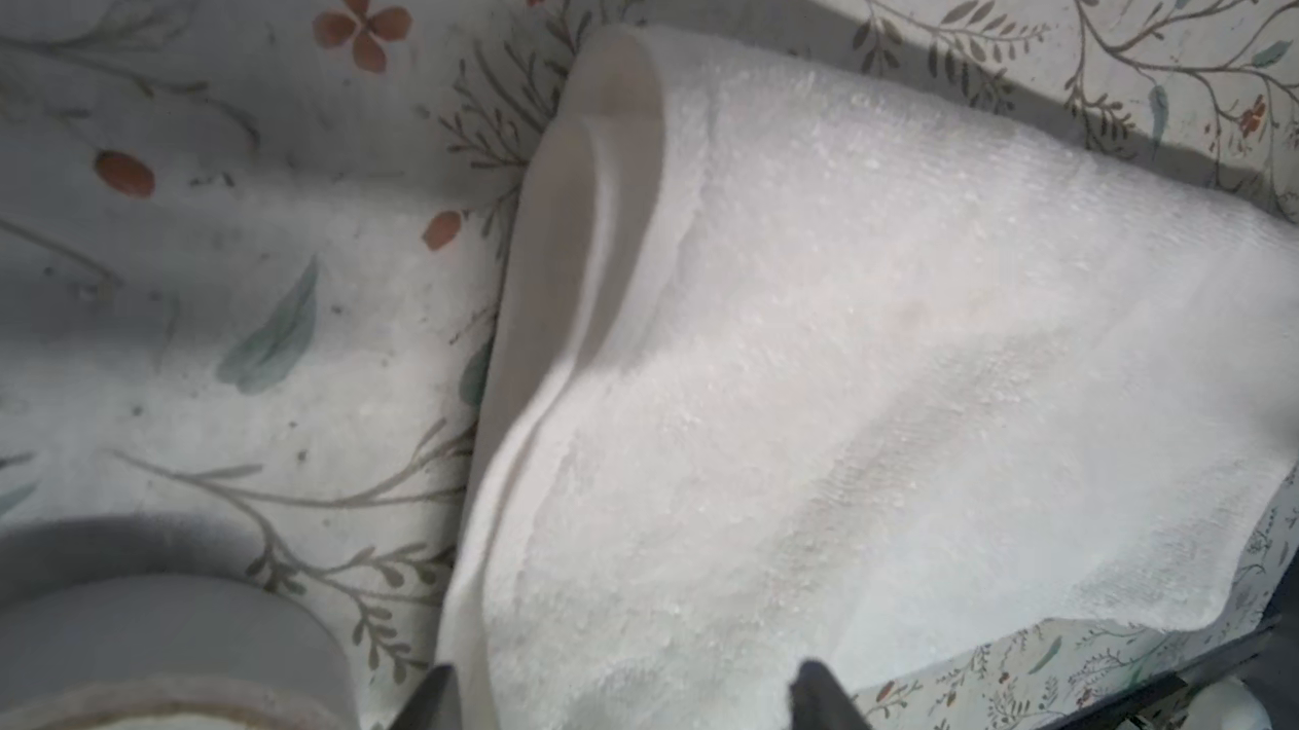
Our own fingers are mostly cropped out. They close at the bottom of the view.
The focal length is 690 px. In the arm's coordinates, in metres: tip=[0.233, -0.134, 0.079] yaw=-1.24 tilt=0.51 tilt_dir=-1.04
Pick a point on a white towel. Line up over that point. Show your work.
White towel: at (914, 382)
Where the gripper would land: (490, 496)
Gap right in the picture ≈ 0.124 m
Gap up in the picture ≈ -0.006 m, ignoring height (the point only appears above the landing spot because of the viewpoint)
Picture right, in the arm's axes = (cos(yaw), sin(yaw)) = (cos(-1.24), sin(-1.24)) = (0.325, -0.946)
Picture up, in the arm's axes = (-sin(yaw), cos(yaw)) = (0.946, 0.325)
Move = gap right · picture right + gap up · picture up = 0.124 · (0.325, -0.946) + (-0.006) · (0.946, 0.325) = (0.035, -0.119) m
Goal = tip + move = (0.233, -0.134) + (0.035, -0.119) = (0.268, -0.253) m
Distance to move = √(0.035² + (-0.119)²) = 0.124 m
Already lined up (within 0.02 m)? 0.124 ≥ 0.02, so no
